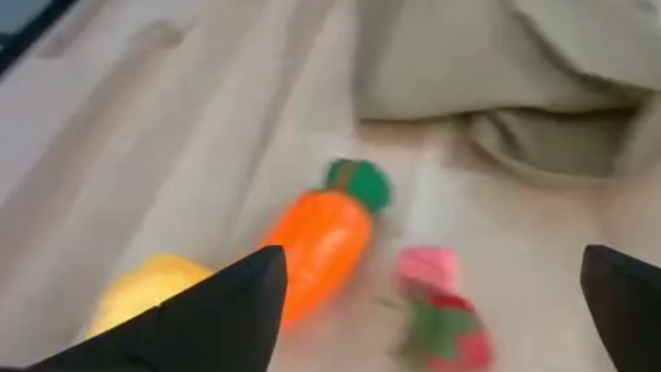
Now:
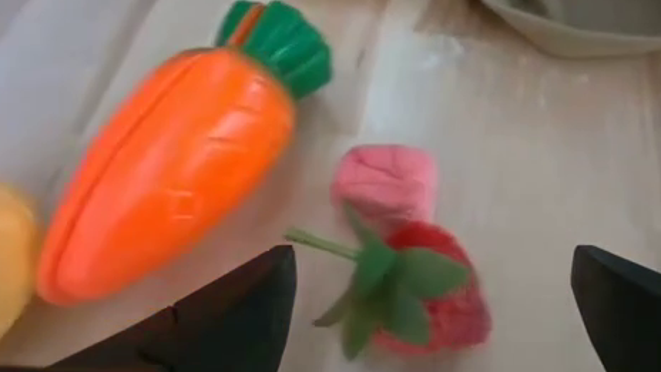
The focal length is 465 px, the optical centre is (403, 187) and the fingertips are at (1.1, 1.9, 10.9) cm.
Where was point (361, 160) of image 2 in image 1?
[410, 255]
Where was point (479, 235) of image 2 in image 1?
[487, 302]
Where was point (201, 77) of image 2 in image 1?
[322, 208]
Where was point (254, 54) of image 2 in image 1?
[350, 193]
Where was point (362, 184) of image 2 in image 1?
[413, 270]
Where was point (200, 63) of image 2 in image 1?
[321, 200]
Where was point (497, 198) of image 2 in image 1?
[498, 279]
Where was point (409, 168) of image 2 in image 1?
[442, 261]
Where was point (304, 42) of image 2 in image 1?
[377, 183]
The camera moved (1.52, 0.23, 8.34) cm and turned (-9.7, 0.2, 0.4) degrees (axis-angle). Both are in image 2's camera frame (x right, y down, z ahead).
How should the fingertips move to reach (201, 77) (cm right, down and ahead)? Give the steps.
Same point in image 1: (322, 208)
Lens distortion: small
With the camera's turn undone = (322, 208) rotated by (9.7, -0.2, -0.4) degrees = (320, 130)
Shift in x = 320 − 201 = 119 px
Pixels from centre = 320 − 403 = -83 px
Depth = (focal length × move right − pixels from centre × move ahead) / shift = (465 × 1.52 − (-83) × 8.34) / 119 = (706.8 − (-692.22)) / 119 = 1399.02 / 119 = 11.8 cm
Right of the camera = (x − centre x) × depth / focal length = (201 − 403) × 11.8 / 465 = -5.1 cm
Down from the camera = (y − centre y) × depth / focal length = (77 − 187) × 11.8 / 465 = -2.8 cm
Offset = (right, down, depth) − fingertips = (-5.1, -2.8, 11.8) − (1.1, 1.9, 10.9) = (-6.2, -4.7, 0.9) cm
Between the fingers? no
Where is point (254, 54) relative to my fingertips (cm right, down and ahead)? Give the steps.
Same point in image 1: (350, 193)
Lens distortion: small
With the camera's turn undone = (350, 193) rotated by (9.7, -0.2, -0.4) degrees = (347, 114)
Shift in x = 347 − 254 = 93 px
Pixels from centre = 347 − 403 = -56 px
Depth = (focal length × move right − pixels from centre × move ahead) / shift = (465 × 1.52 − (-56) × 8.34) / 93 = (706.8 − (-467.04)) / 93 = 1173.84 / 93 = 12.6 cm
Right of the camera = (x − centre x) × depth / focal length = (254 − 403) × 12.6 / 465 = -4.0 cm
Down from the camera = (y − centre y) × depth / focal length = (54 − 187) × 12.6 / 465 = -3.6 cm
Offset = (right, down, depth) − fingertips = (-4.0, -3.6, 12.6) − (1.1, 1.9, 10.9) = (-5.1, -5.5, 1.7) cm
Between the fingers? no
